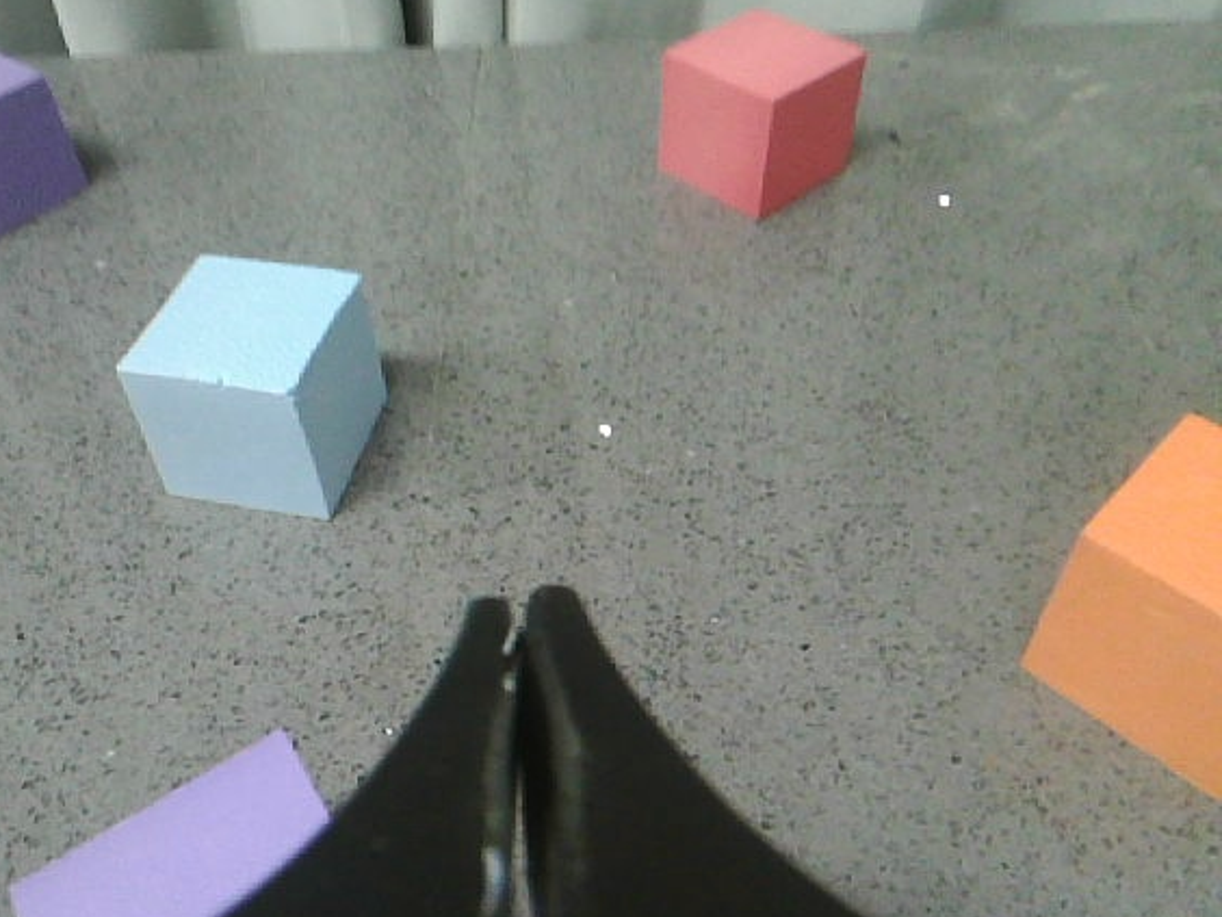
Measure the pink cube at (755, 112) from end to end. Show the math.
Actual size ≈ 8.8 cm
Edge pixels: (740, 208), (771, 13)
Size in pixels = √((771 - 740)² + (208 - 13)²) = 197 px
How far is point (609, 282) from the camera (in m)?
0.441
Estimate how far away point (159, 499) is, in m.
0.369
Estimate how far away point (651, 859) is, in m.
0.068
